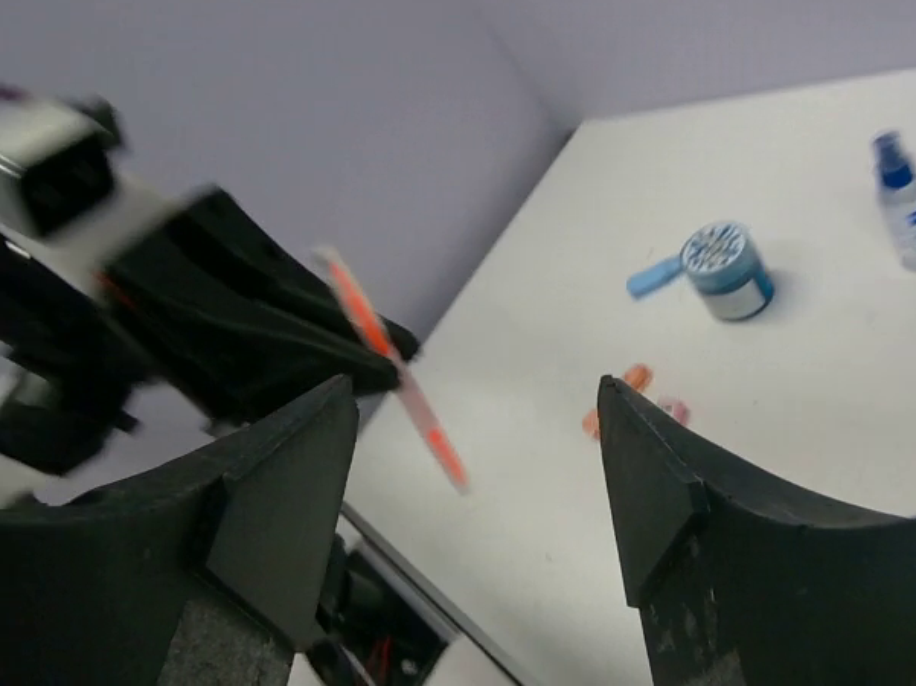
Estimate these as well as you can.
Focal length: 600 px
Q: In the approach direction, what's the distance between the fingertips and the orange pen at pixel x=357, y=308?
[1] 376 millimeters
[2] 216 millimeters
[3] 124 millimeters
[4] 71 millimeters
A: [4] 71 millimeters
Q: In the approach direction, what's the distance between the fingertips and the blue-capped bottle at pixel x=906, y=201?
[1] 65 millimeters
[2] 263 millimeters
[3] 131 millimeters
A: [2] 263 millimeters
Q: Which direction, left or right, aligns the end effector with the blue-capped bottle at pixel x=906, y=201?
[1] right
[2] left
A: [1] right
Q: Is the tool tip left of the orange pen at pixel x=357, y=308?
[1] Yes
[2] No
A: [2] No
